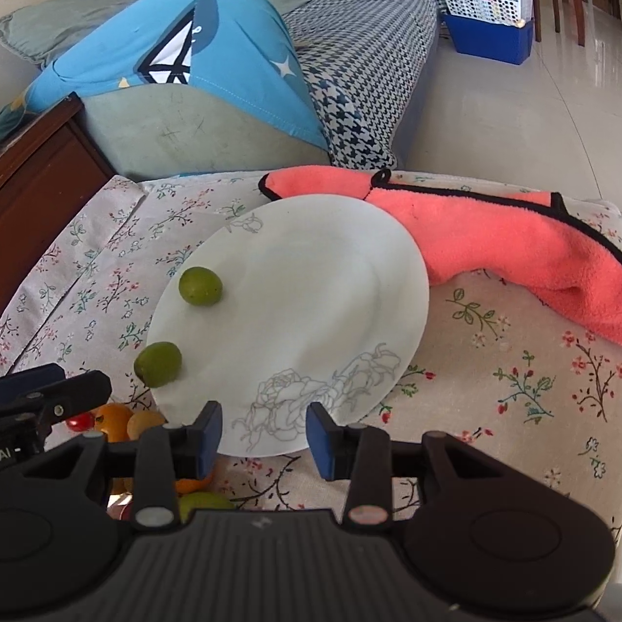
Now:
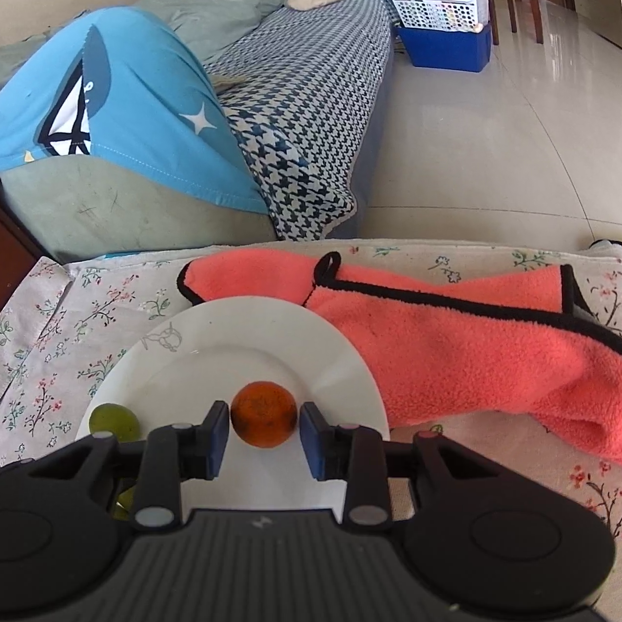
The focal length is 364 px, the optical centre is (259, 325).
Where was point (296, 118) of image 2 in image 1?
[352, 81]
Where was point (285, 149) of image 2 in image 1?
[344, 103]
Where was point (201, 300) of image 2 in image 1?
[279, 197]
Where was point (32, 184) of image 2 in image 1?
[120, 108]
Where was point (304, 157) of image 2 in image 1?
[358, 112]
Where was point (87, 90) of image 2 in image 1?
[194, 32]
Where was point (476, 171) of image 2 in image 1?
[506, 153]
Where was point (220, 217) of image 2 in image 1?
[291, 145]
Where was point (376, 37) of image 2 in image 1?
[422, 21]
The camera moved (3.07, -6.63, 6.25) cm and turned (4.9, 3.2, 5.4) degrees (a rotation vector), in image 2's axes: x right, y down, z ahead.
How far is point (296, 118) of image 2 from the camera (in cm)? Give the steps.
Match in image 1: (352, 81)
Lens distortion: too large to triangulate
Depth ~ 39.1 cm
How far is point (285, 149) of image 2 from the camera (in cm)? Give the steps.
Match in image 1: (344, 103)
Lens distortion: too large to triangulate
Depth ~ 33.4 cm
